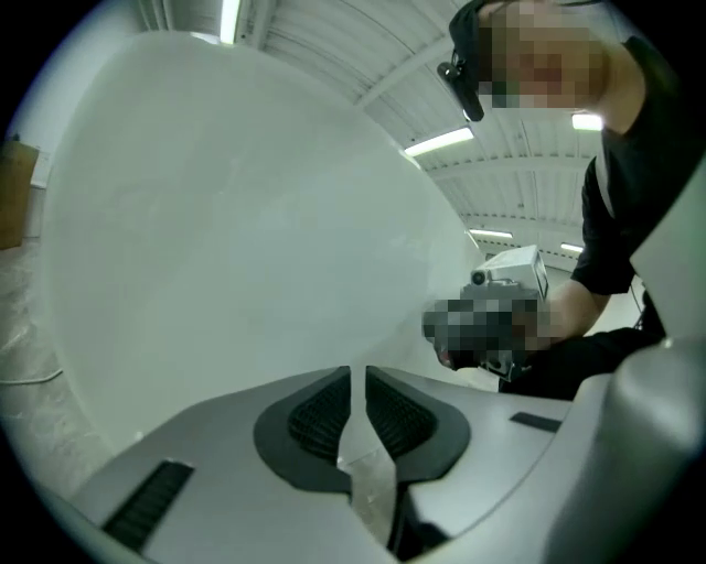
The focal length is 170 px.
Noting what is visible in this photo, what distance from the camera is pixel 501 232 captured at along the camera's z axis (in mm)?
3492

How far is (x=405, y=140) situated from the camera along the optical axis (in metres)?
2.42

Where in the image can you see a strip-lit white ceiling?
[519,186]

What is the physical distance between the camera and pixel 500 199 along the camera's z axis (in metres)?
2.77

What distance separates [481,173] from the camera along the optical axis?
218.1cm

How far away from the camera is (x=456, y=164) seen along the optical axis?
2487 millimetres
